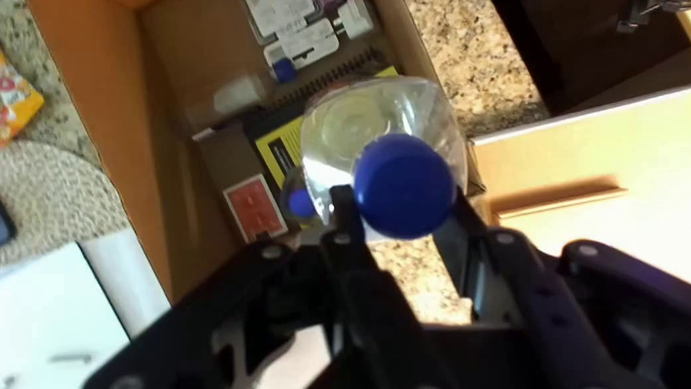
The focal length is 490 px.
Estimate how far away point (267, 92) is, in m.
0.66
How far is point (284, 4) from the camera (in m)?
0.65
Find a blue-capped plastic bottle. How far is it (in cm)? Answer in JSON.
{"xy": [415, 147], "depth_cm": 15.2}
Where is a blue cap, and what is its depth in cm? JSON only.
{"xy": [403, 184], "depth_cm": 15.0}
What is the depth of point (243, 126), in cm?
69.2
